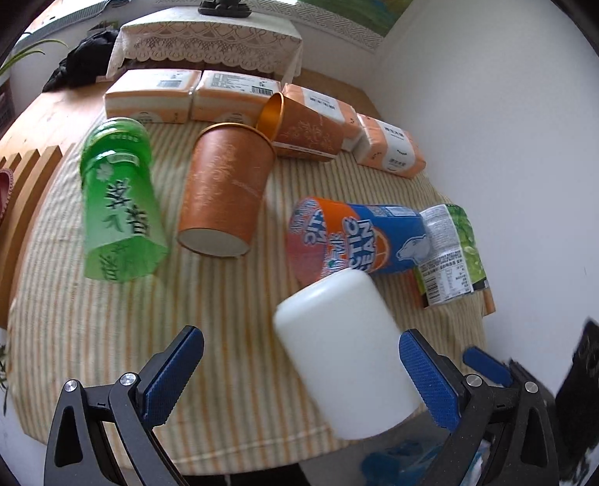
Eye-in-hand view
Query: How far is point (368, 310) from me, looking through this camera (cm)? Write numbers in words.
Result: thirteen centimetres
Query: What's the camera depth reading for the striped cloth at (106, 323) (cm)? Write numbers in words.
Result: twelve centimetres
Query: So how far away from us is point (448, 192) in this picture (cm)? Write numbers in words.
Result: eighty-nine centimetres
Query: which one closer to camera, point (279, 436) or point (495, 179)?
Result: point (279, 436)
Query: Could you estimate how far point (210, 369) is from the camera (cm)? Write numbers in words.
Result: fourteen centimetres
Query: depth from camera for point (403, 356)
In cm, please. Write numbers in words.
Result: ten centimetres
